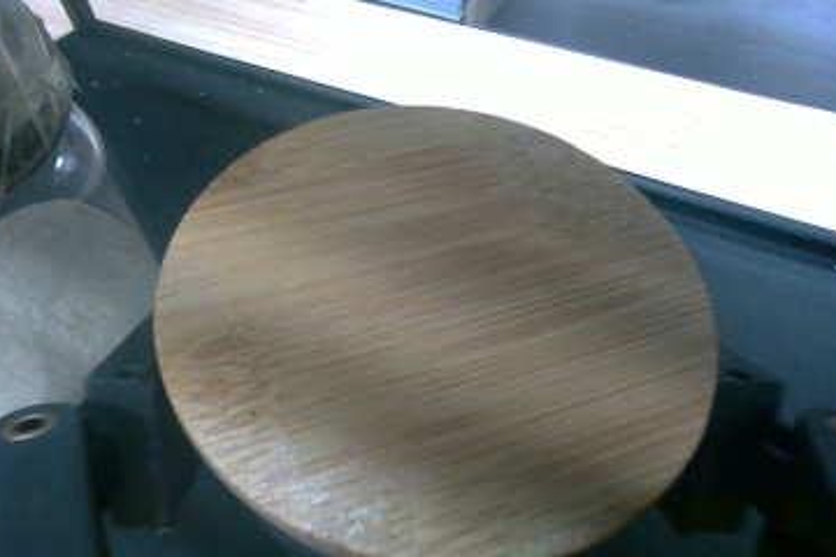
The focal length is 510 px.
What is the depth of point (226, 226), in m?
0.061
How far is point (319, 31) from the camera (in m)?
0.296
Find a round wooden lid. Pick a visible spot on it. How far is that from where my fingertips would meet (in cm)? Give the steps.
Where the fingertips would meet: pixel (396, 307), depth ≈ 11.2 cm
Round wooden lid: pixel (435, 333), depth ≈ 5.2 cm
Ahead = object depth - fingertip depth = 5.2 - 11.2 = -6.0 cm
Right of the fingertips ≈ -0.1 cm
Down from the fingertips ≈ -0.1 cm
Distance = √(ahead² + right² + down²) = √((-6.0)² + (-0.1)² + (-0.1)²) = 6.0 cm
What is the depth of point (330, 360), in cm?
5.0
